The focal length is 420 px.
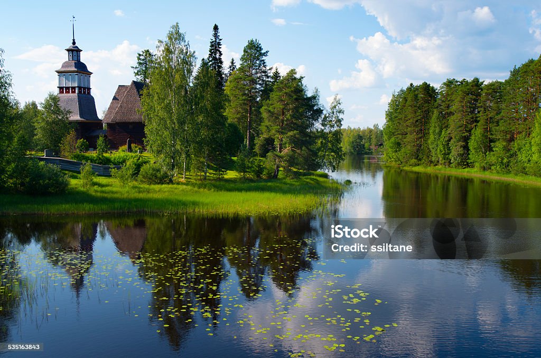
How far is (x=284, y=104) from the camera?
154ft

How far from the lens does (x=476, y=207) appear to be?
119 ft

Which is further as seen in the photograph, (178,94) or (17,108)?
(178,94)

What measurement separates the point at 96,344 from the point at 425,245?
17301mm

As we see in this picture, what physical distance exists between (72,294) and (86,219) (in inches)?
598

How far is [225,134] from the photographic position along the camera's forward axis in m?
44.5

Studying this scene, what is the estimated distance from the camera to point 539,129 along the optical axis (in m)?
57.1

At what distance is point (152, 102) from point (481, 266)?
3253 cm

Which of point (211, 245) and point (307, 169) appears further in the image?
point (307, 169)

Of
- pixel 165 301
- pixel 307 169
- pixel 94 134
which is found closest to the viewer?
pixel 165 301

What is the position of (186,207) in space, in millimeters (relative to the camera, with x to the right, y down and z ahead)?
(-6549, 2197, 32562)

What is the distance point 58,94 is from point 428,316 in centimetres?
6911

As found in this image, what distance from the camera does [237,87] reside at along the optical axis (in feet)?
224

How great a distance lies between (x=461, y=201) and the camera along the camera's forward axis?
1563 inches

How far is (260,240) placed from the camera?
2367 centimetres

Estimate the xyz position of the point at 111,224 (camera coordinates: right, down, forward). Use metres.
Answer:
(-10.64, 3.03, 28.09)

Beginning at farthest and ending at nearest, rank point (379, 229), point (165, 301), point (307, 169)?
1. point (307, 169)
2. point (379, 229)
3. point (165, 301)

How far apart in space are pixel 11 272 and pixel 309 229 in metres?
16.2

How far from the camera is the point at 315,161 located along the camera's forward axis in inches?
2350

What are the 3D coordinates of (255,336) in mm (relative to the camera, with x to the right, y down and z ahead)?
(-412, 4460, 11891)

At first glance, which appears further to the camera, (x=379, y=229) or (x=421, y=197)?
(x=421, y=197)

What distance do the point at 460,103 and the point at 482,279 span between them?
6770cm

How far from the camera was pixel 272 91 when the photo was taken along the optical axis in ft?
239
